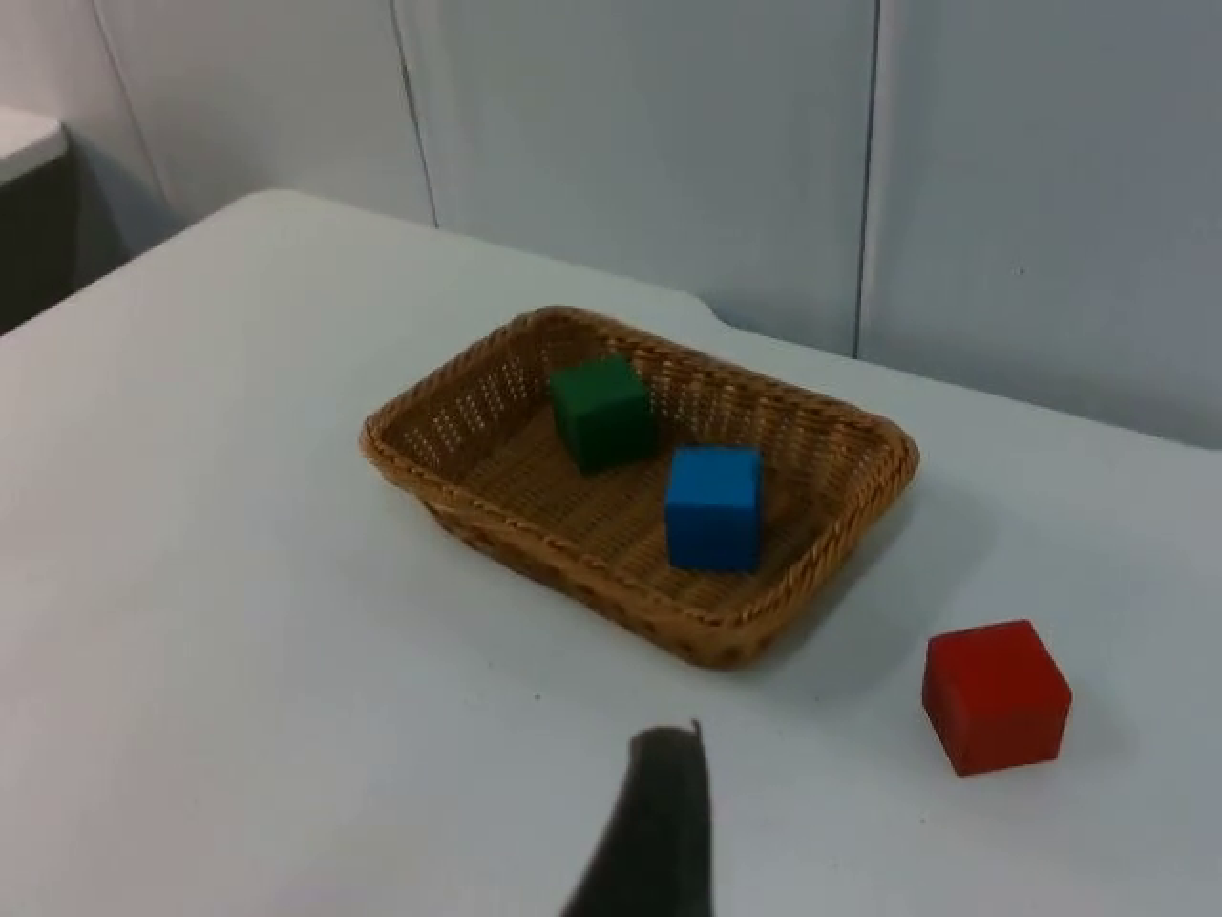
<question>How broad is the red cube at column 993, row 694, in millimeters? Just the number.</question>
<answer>67</answer>
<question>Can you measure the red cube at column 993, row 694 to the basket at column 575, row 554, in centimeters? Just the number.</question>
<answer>21.2</answer>
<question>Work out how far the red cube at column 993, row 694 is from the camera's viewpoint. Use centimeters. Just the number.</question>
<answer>53.1</answer>
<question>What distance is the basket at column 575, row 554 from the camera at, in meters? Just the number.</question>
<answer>0.601</answer>
